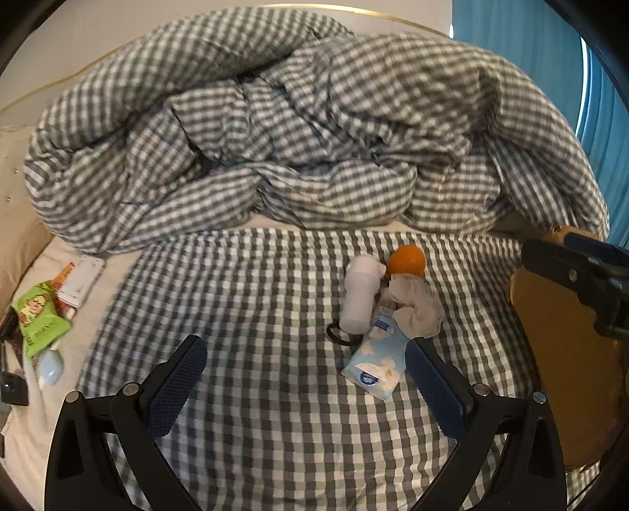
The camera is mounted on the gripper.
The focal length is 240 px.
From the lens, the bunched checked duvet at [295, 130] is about 30.7 cm away.
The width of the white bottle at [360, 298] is 3.5 cm.
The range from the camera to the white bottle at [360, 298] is 26.1 cm.
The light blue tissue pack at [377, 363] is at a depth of 20.8 cm.
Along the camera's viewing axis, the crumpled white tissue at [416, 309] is 23.6 cm out.
